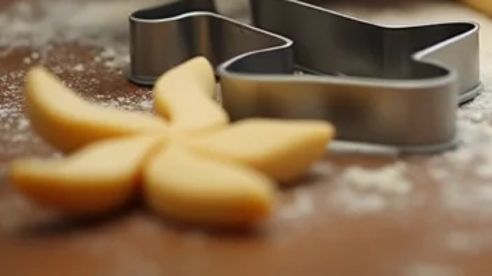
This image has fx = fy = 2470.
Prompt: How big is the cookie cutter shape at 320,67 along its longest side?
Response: around 10.8 cm

